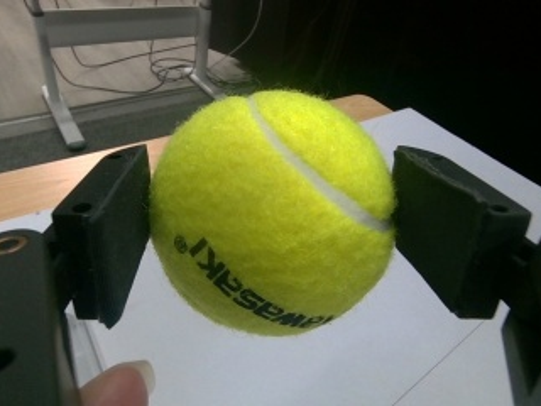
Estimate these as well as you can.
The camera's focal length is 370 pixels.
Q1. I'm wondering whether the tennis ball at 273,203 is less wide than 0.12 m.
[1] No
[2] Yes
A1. 2

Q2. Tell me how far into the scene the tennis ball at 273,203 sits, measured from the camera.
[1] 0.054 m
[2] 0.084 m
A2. 2

